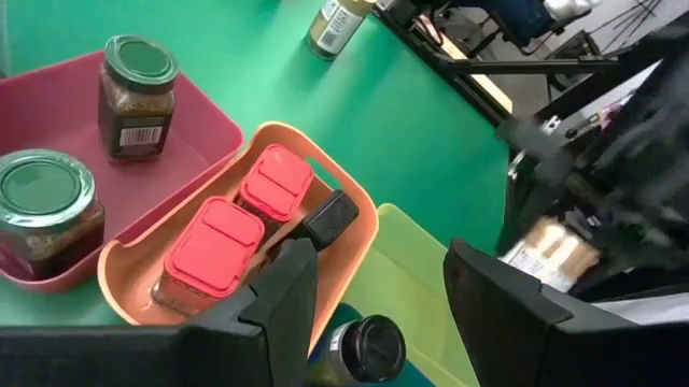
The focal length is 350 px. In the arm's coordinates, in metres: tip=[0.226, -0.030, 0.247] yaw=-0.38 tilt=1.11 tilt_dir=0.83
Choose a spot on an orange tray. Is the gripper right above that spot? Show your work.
Orange tray: at (130, 262)
Going straight down, the gripper lands at: (187, 373)
Offset right in the picture ~ -0.063 m
Offset up in the picture ~ 0.061 m
Picture right, in the arm's axes = (cos(yaw), sin(yaw)) = (cos(-0.38), sin(-0.38)) = (0.929, -0.371)
Picture up, in the arm's axes = (-sin(yaw), cos(yaw)) = (0.371, 0.929)
Move = offset right * picture right + offset up * picture up = -0.063 * (0.929, -0.371) + 0.061 * (0.371, 0.929) = (-0.036, 0.080) m
New position = tip + move = (0.226, -0.030) + (-0.036, 0.080) = (0.190, 0.050) m
Distance to move = sqrt((-0.036)**2 + 0.080**2) = 0.088 m
Lined up (within 0.02 m)? 0.088 >= 0.02, so no
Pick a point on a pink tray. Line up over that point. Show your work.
Pink tray: at (48, 97)
Going straight down, the gripper lands at: (187, 373)
Offset right in the picture ~ -0.157 m
Offset up in the picture ~ 0.166 m
Picture right, in the arm's axes = (cos(yaw), sin(yaw)) = (cos(-0.38), sin(-0.38)) = (0.929, -0.371)
Picture up, in the arm's axes = (-sin(yaw), cos(yaw)) = (0.371, 0.929)
Move = offset right * picture right + offset up * picture up = -0.157 * (0.929, -0.371) + 0.166 * (0.371, 0.929) = (-0.084, 0.212) m
New position = tip + move = (0.226, -0.030) + (-0.084, 0.212) = (0.142, 0.182) m
Distance to move = sqrt((-0.084)**2 + 0.212**2) = 0.228 m
Already lined up (within 0.02 m)? 0.228 >= 0.02, so no
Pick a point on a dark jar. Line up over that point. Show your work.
Dark jar: at (140, 69)
Going straight down, the gripper lands at: (187, 373)
Offset right in the picture ~ -0.103 m
Offset up in the picture ~ 0.160 m
Picture right, in the arm's axes = (cos(yaw), sin(yaw)) = (cos(-0.38), sin(-0.38)) = (0.929, -0.371)
Picture up, in the arm's axes = (-sin(yaw), cos(yaw)) = (0.371, 0.929)
Move = offset right * picture right + offset up * picture up = -0.103 * (0.929, -0.371) + 0.160 * (0.371, 0.929) = (-0.036, 0.187) m
New position = tip + move = (0.226, -0.030) + (-0.036, 0.187) = (0.190, 0.157) m
Distance to move = sqrt((-0.036)**2 + 0.187**2) = 0.190 m
Already lined up (within 0.02 m)? 0.190 >= 0.02, so no
